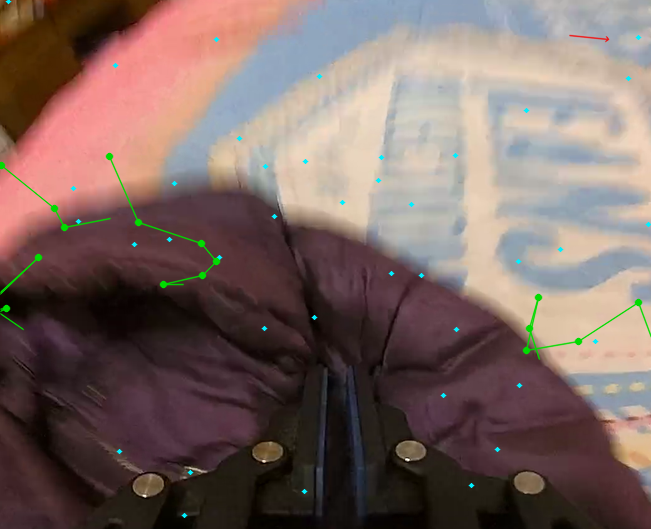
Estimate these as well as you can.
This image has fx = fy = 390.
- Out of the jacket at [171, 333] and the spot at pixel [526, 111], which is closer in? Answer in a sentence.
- The jacket at [171, 333] is in front.
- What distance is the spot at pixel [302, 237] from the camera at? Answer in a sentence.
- The spot at pixel [302, 237] sits about 6.5 inches away.
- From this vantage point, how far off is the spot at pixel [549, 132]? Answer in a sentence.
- The depth is 7.5 inches.
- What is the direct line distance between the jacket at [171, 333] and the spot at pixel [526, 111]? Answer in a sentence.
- It's about 9.2 inches.
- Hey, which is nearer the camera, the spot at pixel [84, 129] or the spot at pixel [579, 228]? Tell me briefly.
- Should be the spot at pixel [579, 228].
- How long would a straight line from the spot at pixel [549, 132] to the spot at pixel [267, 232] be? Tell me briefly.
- Approximately 6.7 inches.
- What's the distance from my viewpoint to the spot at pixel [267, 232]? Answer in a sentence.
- The camera is 6.6 inches from the spot at pixel [267, 232].
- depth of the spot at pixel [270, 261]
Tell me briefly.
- Roughly 6.1 inches from the viewpoint.
